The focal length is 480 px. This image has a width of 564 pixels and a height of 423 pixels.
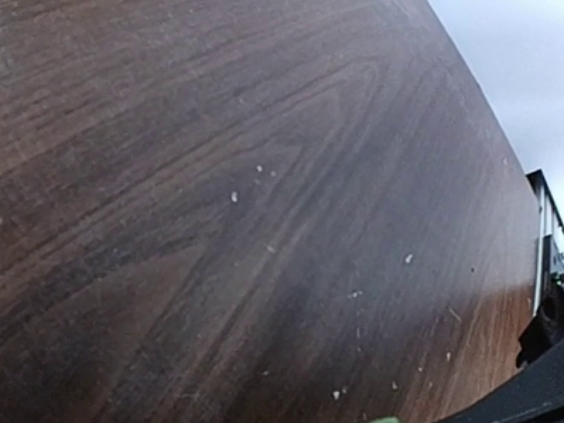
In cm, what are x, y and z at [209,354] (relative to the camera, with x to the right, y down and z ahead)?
(-2.4, 4.7, 15.0)

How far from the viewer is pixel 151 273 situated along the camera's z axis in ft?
0.479

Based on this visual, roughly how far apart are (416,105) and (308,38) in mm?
124

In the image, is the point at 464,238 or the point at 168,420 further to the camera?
the point at 464,238

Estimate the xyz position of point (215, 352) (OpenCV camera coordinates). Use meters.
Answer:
(-0.022, 0.047, 0.152)

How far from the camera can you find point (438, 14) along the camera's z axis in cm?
56.8

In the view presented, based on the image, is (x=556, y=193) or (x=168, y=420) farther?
(x=556, y=193)

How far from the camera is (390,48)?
0.359m

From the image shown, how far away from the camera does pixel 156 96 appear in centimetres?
17.2

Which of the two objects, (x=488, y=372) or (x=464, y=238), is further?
(x=464, y=238)

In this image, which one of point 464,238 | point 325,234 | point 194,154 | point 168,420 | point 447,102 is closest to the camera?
point 168,420

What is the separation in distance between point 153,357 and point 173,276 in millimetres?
28

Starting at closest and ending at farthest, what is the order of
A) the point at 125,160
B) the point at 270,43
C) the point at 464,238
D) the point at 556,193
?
the point at 125,160 < the point at 270,43 < the point at 464,238 < the point at 556,193

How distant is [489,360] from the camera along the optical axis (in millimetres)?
303

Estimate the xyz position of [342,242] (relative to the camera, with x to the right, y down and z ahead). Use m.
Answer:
(0.029, 0.015, 0.223)

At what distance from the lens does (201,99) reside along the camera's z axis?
0.619ft

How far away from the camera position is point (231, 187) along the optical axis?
0.604 ft

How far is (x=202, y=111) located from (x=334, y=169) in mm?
80

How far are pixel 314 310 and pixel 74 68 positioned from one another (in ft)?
0.433

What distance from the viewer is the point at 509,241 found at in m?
0.418

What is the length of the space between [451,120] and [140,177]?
12.83 inches

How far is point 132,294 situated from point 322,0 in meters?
0.248

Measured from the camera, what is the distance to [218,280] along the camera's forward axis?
0.164m
